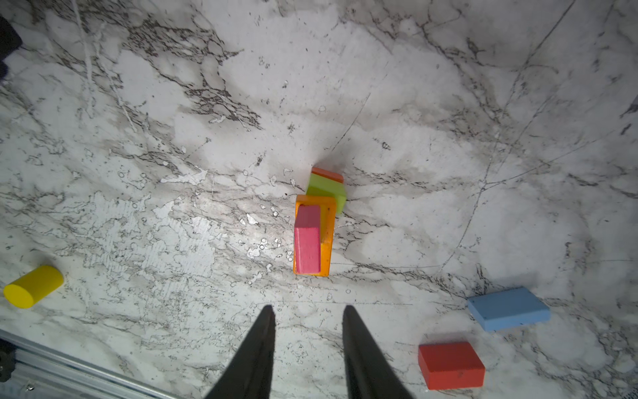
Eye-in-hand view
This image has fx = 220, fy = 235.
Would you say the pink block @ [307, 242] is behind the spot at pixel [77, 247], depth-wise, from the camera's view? no
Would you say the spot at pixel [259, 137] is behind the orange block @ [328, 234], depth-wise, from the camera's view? yes
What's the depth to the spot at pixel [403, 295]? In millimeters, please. Maybe 250 millimeters.
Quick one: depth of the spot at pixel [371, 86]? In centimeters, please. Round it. 18 centimeters, roughly.
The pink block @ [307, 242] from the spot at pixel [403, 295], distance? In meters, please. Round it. I get 0.18 meters.
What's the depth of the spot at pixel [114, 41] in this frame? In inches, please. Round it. About 7 inches from the camera.
